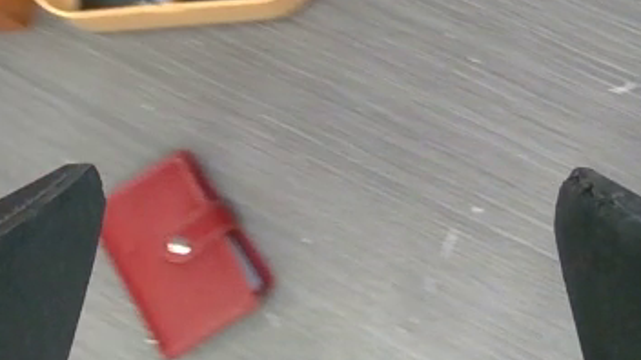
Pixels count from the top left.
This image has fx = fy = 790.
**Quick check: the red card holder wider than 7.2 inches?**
No.

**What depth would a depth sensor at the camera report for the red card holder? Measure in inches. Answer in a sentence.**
From the viewpoint of this photo, the red card holder is 18.0 inches away.

